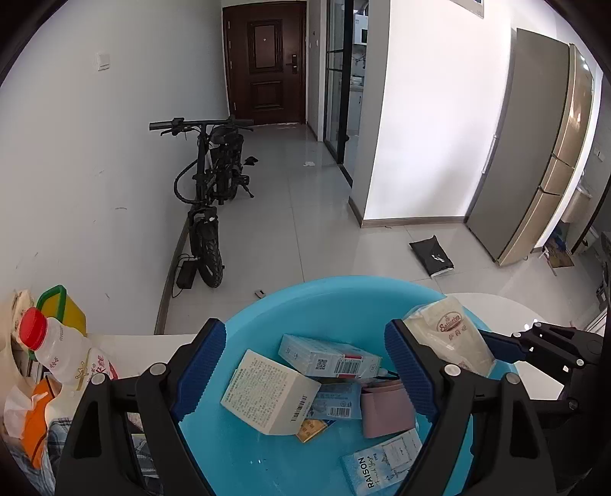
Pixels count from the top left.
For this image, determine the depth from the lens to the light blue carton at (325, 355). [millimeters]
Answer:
roughly 183 millimeters
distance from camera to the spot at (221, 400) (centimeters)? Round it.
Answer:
roughly 17 centimeters
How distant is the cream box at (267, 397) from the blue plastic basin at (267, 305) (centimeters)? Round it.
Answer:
roughly 8 centimeters
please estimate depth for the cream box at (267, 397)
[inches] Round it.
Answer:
roughly 6 inches
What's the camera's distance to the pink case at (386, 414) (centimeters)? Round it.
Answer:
roughly 20 centimeters
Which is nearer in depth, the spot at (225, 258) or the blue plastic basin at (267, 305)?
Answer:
the blue plastic basin at (267, 305)
